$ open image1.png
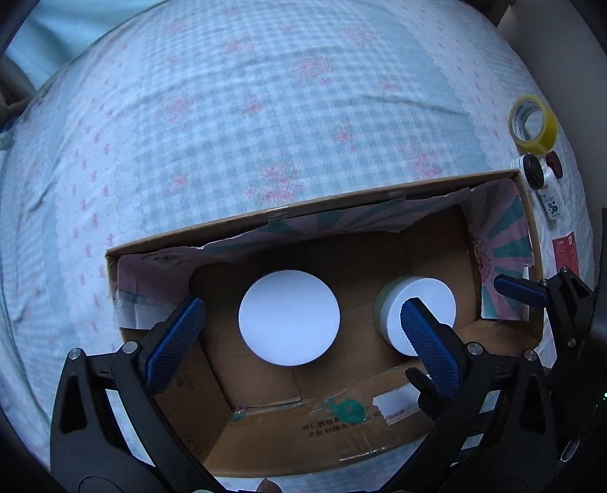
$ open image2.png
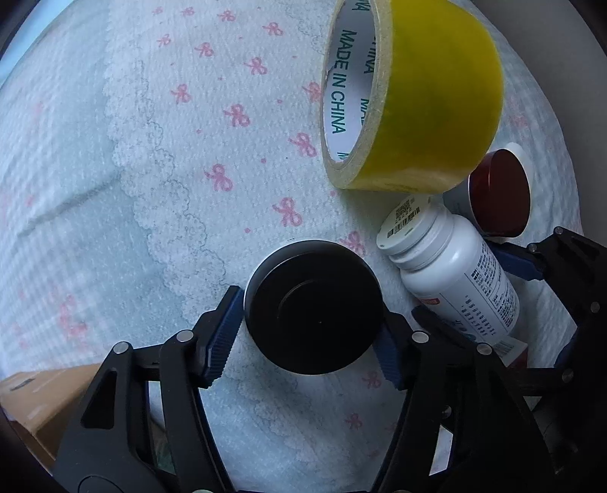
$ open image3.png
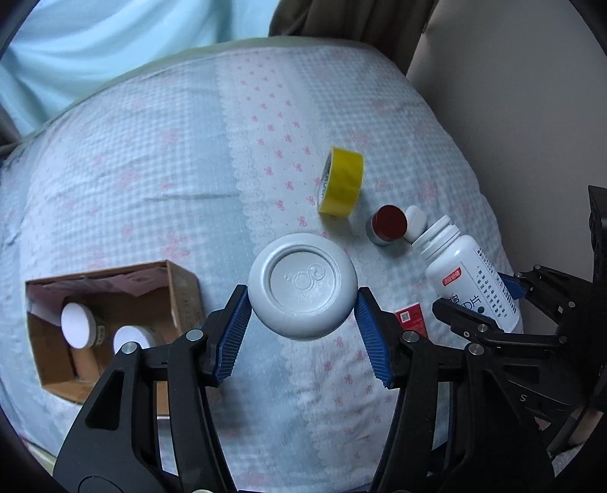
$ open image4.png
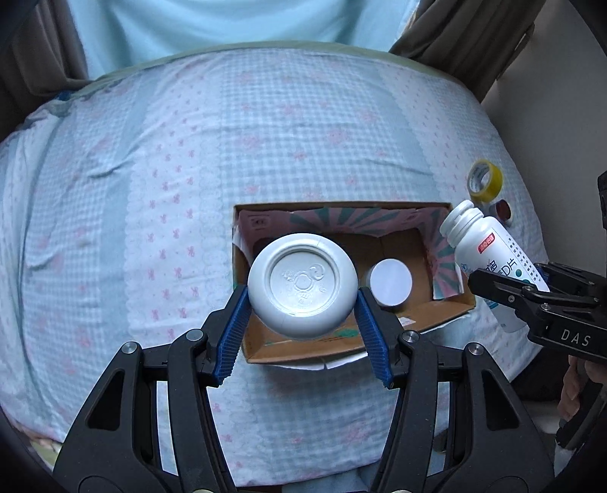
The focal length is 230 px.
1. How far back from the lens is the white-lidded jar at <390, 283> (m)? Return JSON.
{"estimate_m": 0.307}
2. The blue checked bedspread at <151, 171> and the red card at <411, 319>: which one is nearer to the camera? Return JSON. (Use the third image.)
{"estimate": "red card"}
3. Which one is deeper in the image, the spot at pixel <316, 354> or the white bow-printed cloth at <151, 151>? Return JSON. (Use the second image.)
{"estimate": "white bow-printed cloth at <151, 151>"}
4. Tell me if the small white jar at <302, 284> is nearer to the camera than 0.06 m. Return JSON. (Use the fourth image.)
{"estimate": false}
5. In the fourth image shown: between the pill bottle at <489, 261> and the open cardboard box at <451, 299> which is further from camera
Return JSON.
{"estimate": "open cardboard box"}
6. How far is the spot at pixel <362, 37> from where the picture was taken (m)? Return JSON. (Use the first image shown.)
{"estimate_m": 0.237}
